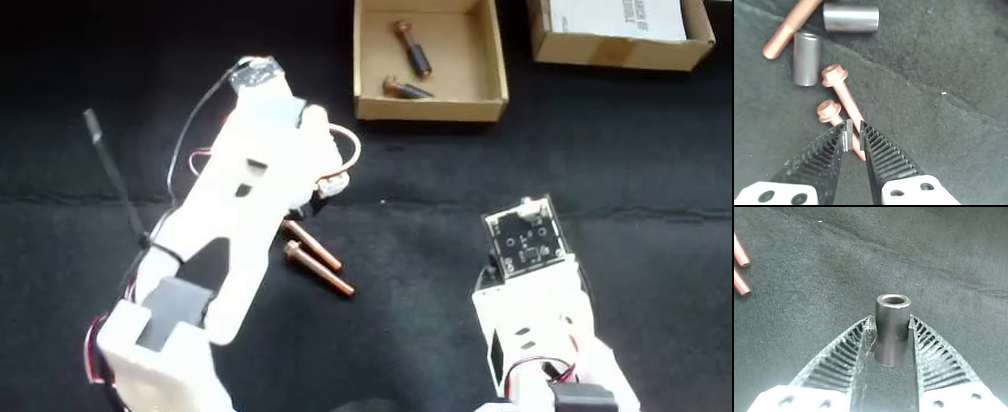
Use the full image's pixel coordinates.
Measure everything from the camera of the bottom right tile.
1. Length of the upright sleeve at (893, 337) (longest side), in cm?
It's about 3.9 centimetres long.
2. In the real world, how wide is the upright sleeve at (893, 337), in cm?
Around 1.6 centimetres across.
3. Tell me the distance from the viewpoint to the upright sleeve at (893, 337). I need it in cm.
Looks like 12.0 centimetres.
